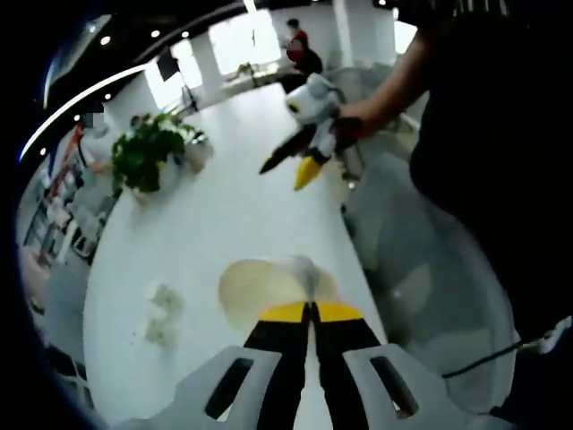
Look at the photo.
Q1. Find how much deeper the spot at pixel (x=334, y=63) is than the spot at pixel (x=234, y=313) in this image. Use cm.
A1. 214.4

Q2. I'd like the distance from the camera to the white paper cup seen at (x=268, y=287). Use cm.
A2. 11.0

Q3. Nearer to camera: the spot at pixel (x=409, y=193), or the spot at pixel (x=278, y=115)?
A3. spot at pixel (x=409, y=193)

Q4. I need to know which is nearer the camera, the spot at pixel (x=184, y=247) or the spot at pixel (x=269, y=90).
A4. spot at pixel (x=184, y=247)

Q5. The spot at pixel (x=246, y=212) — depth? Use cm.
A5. 44.9

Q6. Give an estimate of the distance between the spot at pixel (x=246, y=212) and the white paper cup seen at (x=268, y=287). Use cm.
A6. 36.5

